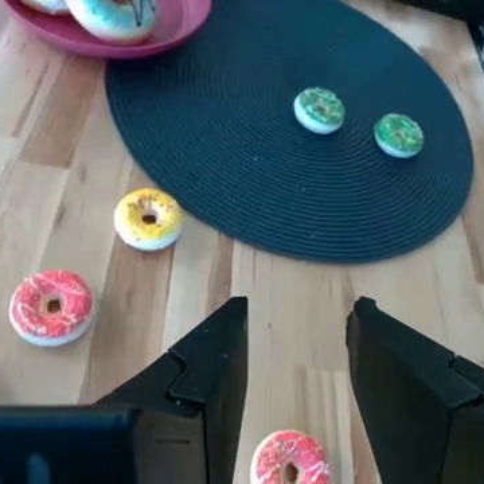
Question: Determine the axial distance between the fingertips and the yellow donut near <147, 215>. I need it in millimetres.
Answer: 216 millimetres

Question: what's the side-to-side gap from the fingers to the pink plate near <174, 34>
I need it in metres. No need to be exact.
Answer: Left: 0.10 metres

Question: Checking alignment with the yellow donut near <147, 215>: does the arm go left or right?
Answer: Left

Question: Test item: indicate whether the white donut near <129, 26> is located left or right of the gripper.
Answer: Left

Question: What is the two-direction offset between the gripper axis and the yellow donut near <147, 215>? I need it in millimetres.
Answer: Left: 99 millimetres; down: 34 millimetres

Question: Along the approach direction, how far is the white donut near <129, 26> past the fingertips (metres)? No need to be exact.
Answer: 0.33 metres

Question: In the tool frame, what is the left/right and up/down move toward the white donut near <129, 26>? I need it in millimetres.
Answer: Left: 131 millimetres; up: 108 millimetres

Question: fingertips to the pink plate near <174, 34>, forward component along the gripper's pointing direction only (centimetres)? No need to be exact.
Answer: 38 centimetres

